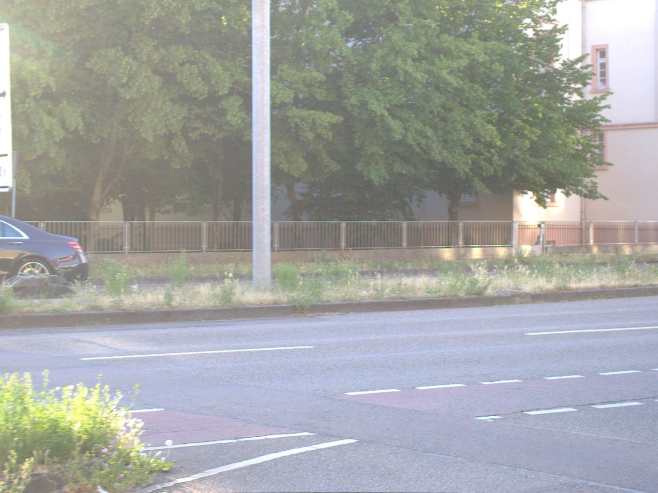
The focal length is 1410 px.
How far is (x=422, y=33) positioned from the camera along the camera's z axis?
126 ft

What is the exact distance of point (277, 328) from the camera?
56.4ft

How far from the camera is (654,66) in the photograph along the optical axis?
52.3 m

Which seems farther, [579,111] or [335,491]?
[579,111]

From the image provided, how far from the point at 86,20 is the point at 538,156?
1584 centimetres

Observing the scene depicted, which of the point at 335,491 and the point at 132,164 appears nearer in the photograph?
the point at 335,491

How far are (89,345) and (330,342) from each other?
265cm

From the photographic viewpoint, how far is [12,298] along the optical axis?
55.1 feet

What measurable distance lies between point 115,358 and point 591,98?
42.5m

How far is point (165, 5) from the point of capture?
32818 mm

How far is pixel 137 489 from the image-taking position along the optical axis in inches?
299

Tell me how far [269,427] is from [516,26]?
35493 mm

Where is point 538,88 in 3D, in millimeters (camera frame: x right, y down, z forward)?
(6545, -4886, 43897)

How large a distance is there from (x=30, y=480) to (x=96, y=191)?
3618 centimetres

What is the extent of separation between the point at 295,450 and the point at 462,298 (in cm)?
1168

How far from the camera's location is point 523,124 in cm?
4331

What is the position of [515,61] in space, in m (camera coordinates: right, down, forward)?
(5.73, -5.63, 43.19)

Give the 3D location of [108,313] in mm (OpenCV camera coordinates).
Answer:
(-2707, 814, 17294)

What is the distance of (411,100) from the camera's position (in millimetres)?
37145

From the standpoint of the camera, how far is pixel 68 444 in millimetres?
7731

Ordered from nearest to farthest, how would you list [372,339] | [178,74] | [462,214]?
[372,339], [178,74], [462,214]

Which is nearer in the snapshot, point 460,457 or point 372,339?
point 460,457

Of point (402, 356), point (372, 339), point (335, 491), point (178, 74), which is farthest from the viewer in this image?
point (178, 74)
